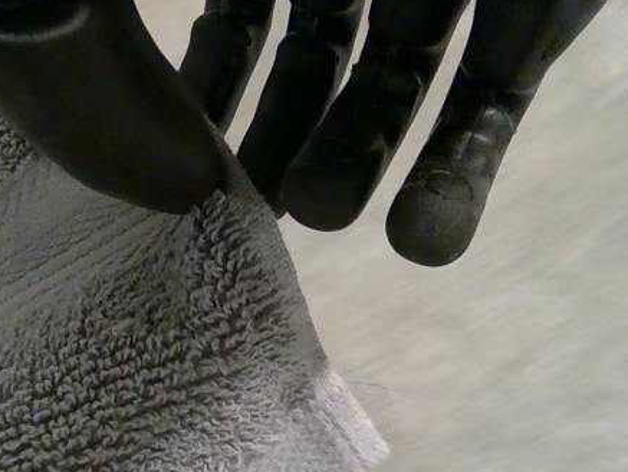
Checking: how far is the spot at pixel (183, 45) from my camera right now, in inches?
About 26.0 in.

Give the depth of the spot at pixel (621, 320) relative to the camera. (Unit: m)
About 0.527 m.

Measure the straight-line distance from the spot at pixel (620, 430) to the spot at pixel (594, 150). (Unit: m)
About 0.250 m.

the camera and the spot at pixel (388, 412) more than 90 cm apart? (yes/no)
No.

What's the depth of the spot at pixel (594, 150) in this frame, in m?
About 0.534 m.

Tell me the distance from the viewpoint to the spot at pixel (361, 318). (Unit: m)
About 0.590 m.

